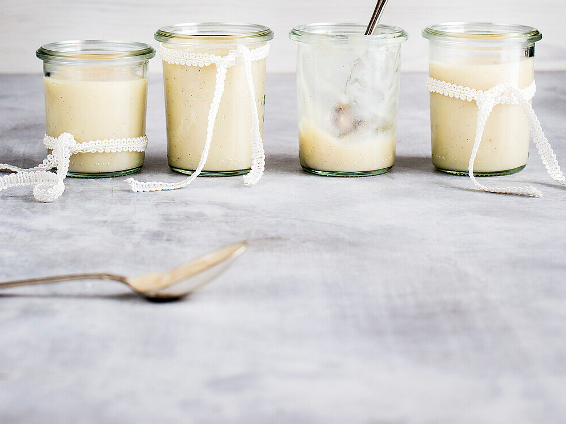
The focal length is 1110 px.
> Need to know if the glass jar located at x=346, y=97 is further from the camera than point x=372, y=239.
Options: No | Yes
Yes
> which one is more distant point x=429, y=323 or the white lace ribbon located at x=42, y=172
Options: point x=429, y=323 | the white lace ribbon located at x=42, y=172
the white lace ribbon located at x=42, y=172
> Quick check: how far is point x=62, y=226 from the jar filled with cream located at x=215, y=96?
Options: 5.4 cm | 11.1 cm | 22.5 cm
11.1 cm
